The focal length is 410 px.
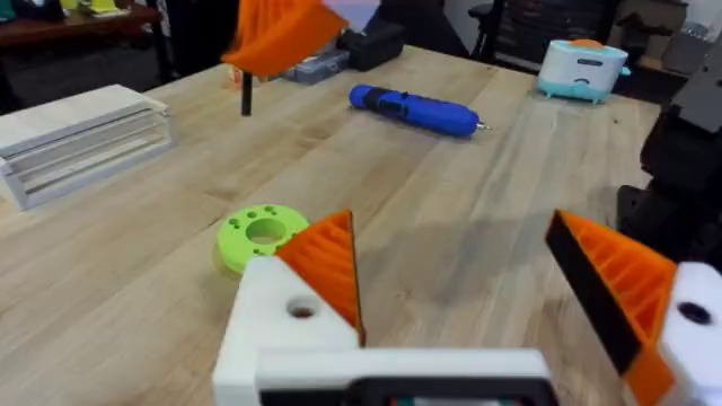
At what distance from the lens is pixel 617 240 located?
0.170 metres

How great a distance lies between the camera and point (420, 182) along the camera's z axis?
51.7 centimetres

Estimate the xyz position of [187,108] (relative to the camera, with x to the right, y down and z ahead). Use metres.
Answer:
(-0.258, -0.149, 0.622)

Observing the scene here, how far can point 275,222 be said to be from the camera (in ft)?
1.331

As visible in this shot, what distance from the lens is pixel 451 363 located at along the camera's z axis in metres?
0.102

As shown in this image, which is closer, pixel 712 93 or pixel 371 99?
pixel 712 93

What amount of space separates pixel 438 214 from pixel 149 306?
0.300 metres

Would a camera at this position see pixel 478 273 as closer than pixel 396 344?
No

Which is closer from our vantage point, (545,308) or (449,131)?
(545,308)

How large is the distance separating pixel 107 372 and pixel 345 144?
15.13 inches

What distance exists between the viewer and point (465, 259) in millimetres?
411

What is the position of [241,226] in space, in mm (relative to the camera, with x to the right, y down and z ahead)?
(-111, 18, 394)

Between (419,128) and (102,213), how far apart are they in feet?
1.429

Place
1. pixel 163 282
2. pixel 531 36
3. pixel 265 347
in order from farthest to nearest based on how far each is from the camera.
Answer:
pixel 531 36 > pixel 163 282 > pixel 265 347

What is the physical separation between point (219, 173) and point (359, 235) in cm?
19.5

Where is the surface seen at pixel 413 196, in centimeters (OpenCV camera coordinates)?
(6.6, -1.2, 48.9)

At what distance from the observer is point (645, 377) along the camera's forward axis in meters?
0.163

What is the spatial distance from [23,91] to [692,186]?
10.692ft

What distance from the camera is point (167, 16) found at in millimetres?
2441

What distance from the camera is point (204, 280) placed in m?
0.362

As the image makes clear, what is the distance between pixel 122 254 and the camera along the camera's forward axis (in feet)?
1.242

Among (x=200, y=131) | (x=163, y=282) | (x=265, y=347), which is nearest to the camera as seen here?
(x=265, y=347)

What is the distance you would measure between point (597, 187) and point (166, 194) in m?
0.534
